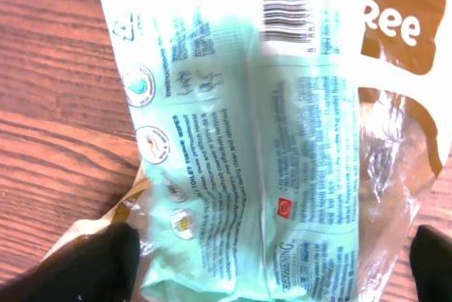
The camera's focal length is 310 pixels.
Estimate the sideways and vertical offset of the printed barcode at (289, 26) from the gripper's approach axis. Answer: Right by 0.6 centimetres, up by 6.2 centimetres.
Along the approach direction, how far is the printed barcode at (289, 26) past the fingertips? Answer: 1.0 centimetres.
